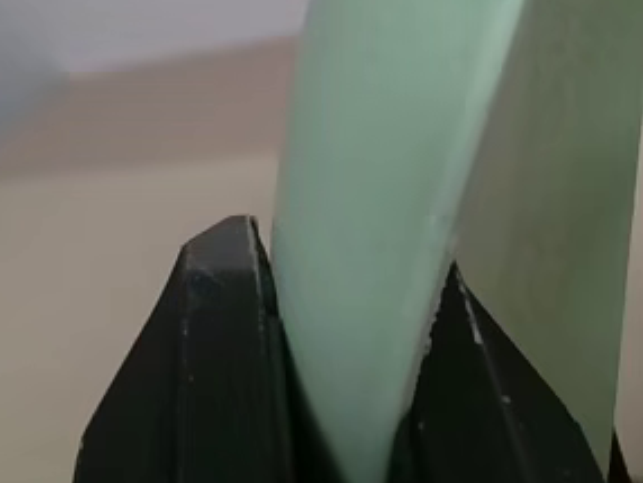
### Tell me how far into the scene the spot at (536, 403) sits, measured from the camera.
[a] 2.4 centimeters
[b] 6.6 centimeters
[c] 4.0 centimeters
b

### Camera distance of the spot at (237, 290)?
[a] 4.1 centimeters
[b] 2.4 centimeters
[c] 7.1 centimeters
c

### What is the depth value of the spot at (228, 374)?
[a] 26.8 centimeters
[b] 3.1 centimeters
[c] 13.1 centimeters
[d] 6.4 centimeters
d

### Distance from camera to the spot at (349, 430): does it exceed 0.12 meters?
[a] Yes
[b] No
b

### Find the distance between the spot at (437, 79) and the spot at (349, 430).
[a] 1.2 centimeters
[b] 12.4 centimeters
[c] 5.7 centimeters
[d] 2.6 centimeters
d

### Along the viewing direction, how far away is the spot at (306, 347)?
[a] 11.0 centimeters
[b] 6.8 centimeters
b

